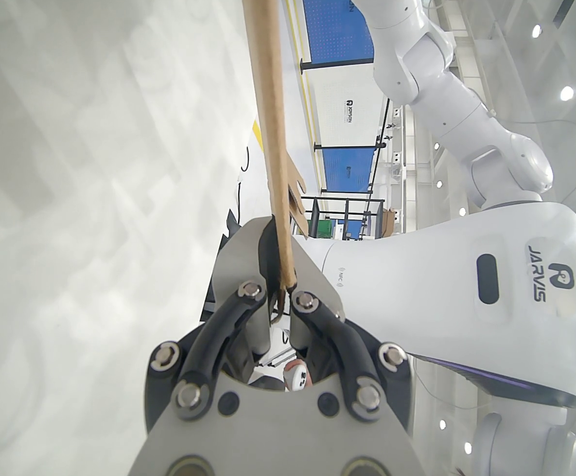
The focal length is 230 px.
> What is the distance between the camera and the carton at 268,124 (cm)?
approximately 7.2 cm
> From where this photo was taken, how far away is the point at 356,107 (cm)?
approximately 317.7 cm
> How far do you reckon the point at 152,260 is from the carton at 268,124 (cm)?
approximately 23.5 cm
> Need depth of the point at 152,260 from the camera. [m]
approximately 0.249 m
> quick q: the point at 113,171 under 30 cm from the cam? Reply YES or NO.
YES
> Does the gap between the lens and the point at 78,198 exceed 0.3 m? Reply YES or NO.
NO
